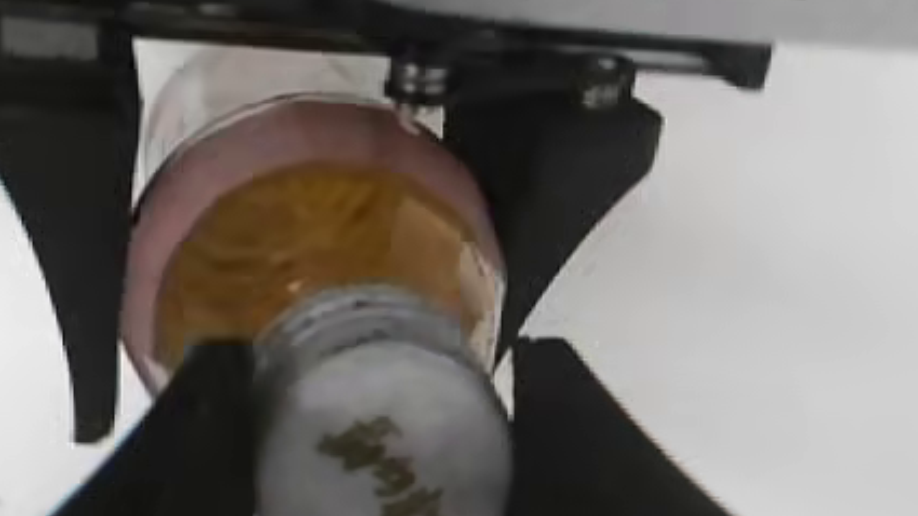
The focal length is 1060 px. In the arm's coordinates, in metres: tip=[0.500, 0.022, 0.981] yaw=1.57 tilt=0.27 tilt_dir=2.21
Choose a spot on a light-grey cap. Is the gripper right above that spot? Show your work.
Light-grey cap: pixel (381, 465)
Spot straight below the gripper: (386, 424)
Error right in the picture ≈ -0.004 m
Error up in the picture ≈ 0.002 m
Picture right, in the arm's axes = (cos(yaw), sin(yaw)) = (cos(1.57), sin(1.57)) = (0.001, 1.000)
Picture up, in the arm's axes = (-sin(yaw), cos(yaw)) = (-1.000, 0.001)
Move = error right × picture right + error up × picture up = -0.004 × (0.001, 1.000) + 0.002 × (-1.000, 0.001) = (-0.002, -0.004) m
New position = tip + move = (0.500, 0.022) + (-0.002, -0.004) = (0.498, 0.018) m
Distance to move = √((-0.002)² + (-0.004)²) = 0.004 m
Lined up (within 0.02 m)? 0.004 < 0.02, so yes
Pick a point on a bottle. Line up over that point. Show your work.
Bottle: pixel (286, 253)
Spot straight below the gripper: (386, 424)
Error right in the picture ≈ -0.007 m
Error up in the picture ≈ 0.011 m
Picture right, in the arm's axes = (cos(yaw), sin(yaw)) = (cos(1.57), sin(1.57)) = (0.001, 1.000)
Picture up, in the arm's axes = (-sin(yaw), cos(yaw)) = (-1.000, 0.001)
Move = error right × picture right + error up × picture up = -0.007 × (0.001, 1.000) + 0.011 × (-1.000, 0.001) = (-0.011, -0.007) m
New position = tip + move = (0.500, 0.022) + (-0.011, -0.007) = (0.489, 0.015) m
Distance to move = √((-0.011)² + (-0.007)²) = 0.013 m
Lined up to begin with (within 0.02 m)? 0.013 < 0.02, so yes
